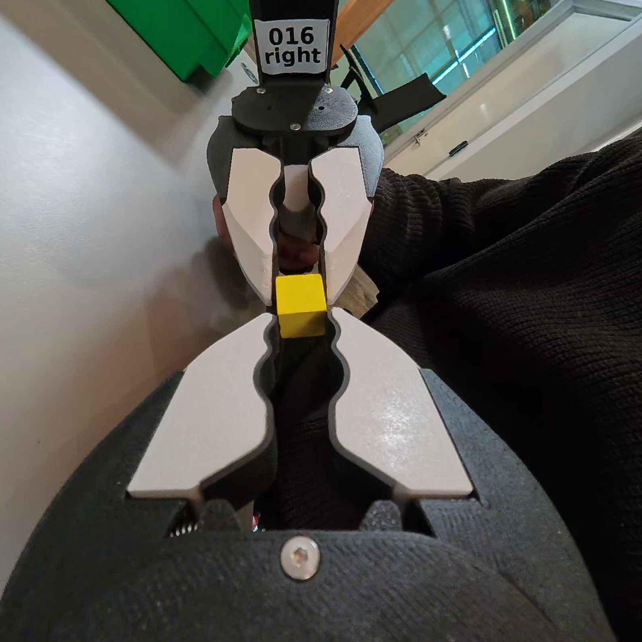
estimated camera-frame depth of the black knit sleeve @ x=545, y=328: 9.3 inches
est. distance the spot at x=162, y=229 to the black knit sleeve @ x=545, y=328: 10.5 inches
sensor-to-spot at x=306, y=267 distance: 9.9 inches
